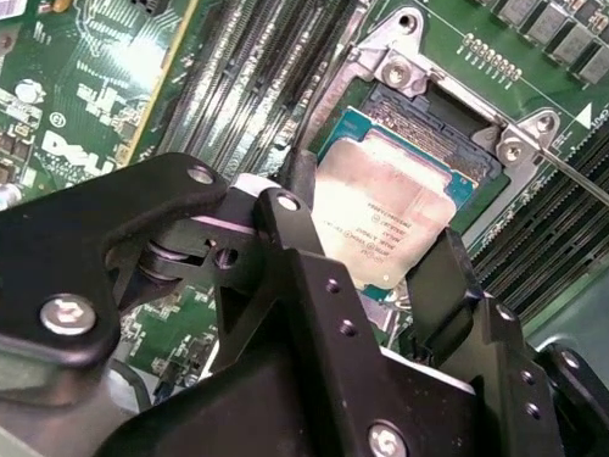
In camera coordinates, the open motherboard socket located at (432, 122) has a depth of 16 centimeters.
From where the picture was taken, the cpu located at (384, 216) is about 15 centimeters away.
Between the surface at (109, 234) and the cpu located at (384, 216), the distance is 9 centimeters.
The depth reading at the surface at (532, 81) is 15 centimeters.
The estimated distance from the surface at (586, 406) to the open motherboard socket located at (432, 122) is 9 centimeters.
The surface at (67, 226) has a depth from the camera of 8 centimeters.
